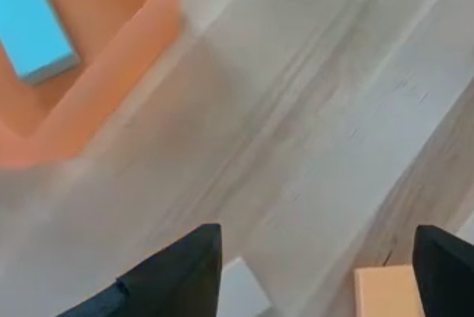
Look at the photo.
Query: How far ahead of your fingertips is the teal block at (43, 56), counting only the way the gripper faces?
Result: 0.138 metres
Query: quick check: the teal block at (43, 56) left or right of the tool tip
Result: left
